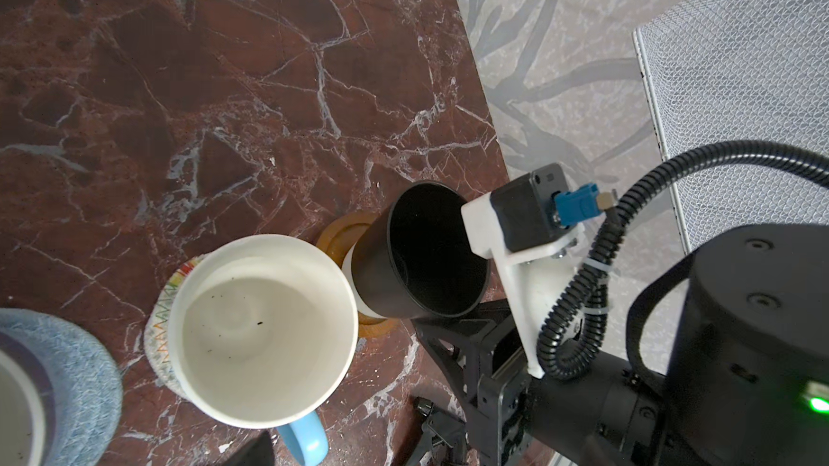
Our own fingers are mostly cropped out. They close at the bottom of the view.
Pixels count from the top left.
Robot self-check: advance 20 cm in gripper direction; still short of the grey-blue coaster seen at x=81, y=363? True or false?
False

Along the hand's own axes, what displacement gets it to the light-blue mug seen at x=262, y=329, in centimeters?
left: 11.8; down: 5.3; forward: 13.3

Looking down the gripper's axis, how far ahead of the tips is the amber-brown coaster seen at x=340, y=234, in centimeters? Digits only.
21.3

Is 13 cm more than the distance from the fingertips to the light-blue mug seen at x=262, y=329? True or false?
False

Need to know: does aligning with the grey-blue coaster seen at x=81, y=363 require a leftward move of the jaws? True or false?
True

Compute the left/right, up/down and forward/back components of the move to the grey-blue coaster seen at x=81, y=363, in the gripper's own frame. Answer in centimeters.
left: 19.1; down: 3.5; forward: 8.0

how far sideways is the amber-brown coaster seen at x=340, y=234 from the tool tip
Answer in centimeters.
left: 7.5

